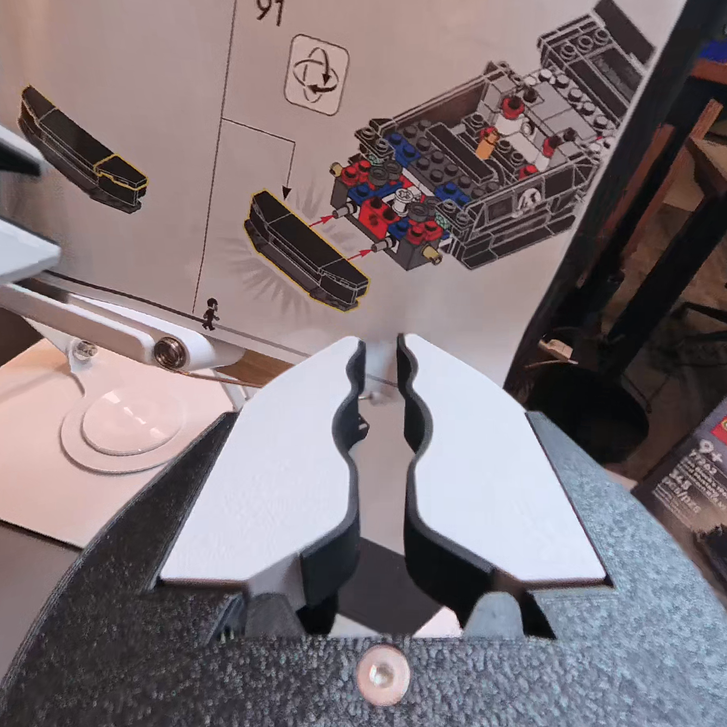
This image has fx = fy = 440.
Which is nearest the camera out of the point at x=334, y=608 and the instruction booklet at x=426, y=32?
the instruction booklet at x=426, y=32

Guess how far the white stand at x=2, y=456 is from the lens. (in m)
about 0.281 m

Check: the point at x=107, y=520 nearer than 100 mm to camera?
no

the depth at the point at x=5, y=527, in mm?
about 254 mm

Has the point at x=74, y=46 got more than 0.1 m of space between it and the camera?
yes

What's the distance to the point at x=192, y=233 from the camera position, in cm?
about 14.1 cm

